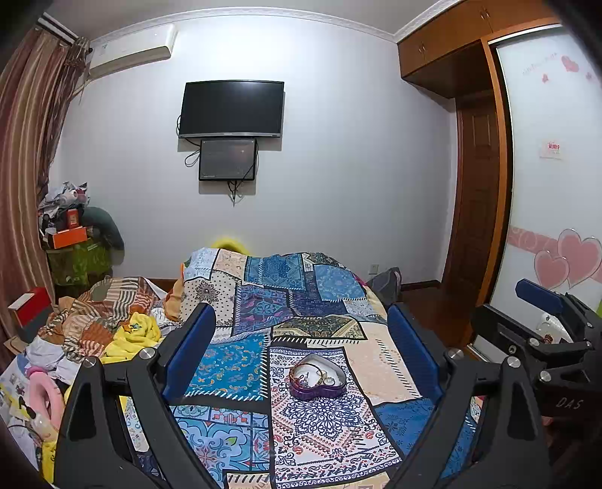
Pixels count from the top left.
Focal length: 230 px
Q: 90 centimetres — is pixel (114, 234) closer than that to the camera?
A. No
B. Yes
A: A
